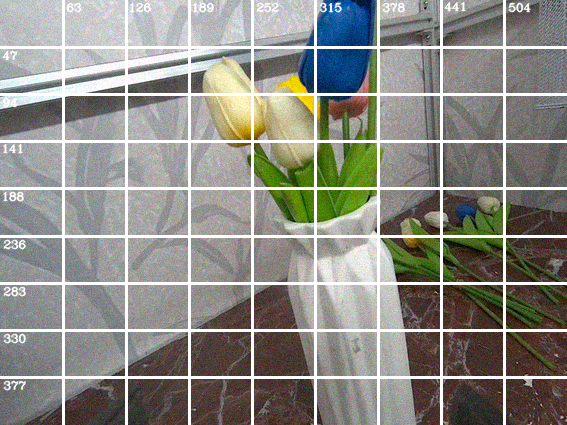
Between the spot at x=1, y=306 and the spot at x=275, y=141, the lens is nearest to the spot at x=275, y=141.
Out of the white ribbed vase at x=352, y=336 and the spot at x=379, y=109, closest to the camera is the white ribbed vase at x=352, y=336.
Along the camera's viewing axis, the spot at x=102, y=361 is 516 mm out.
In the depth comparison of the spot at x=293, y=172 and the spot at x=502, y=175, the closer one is the spot at x=293, y=172.
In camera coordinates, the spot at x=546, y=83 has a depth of 512 mm.
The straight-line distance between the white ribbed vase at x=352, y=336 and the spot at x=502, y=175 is 707 mm.
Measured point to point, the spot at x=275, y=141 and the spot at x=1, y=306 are 497 mm apart.
